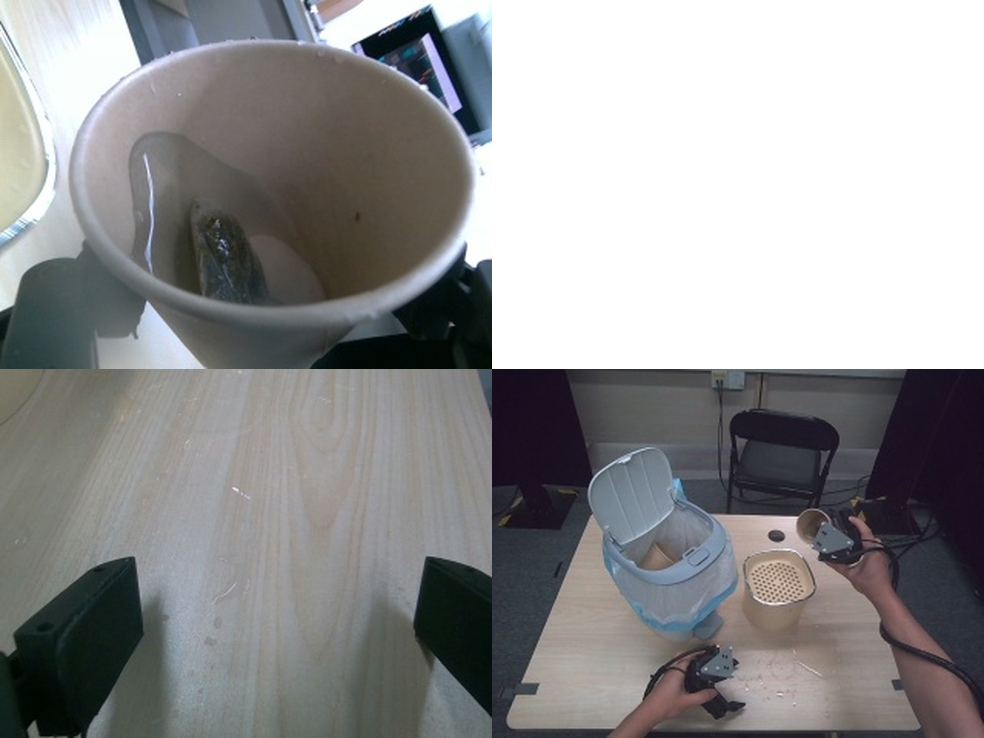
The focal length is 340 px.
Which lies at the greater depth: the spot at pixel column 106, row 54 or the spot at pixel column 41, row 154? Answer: The spot at pixel column 106, row 54
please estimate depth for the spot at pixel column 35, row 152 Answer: 12.7 centimeters
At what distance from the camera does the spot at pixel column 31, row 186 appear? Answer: 12.2 centimeters
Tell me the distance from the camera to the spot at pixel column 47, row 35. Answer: 30.5 centimeters
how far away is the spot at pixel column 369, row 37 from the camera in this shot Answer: 150.0 centimeters
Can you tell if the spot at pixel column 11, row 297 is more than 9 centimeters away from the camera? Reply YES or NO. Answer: YES
